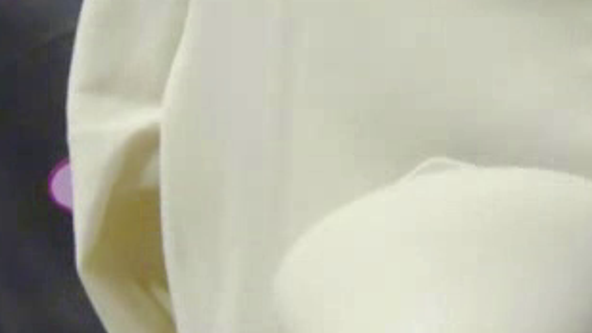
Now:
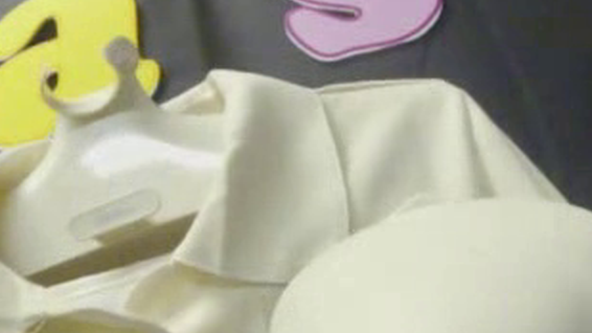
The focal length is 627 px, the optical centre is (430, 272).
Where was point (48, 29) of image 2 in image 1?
out of view
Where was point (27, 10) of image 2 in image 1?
out of view
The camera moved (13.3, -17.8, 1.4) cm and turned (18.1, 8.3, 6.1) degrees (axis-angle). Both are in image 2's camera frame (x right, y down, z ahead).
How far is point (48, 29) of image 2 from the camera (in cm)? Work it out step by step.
In image 1: out of view, so can't triangulate
Depth ≈ 57.1 cm
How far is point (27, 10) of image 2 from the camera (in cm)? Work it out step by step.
In image 1: out of view, so can't triangulate
Depth ≈ 56.8 cm
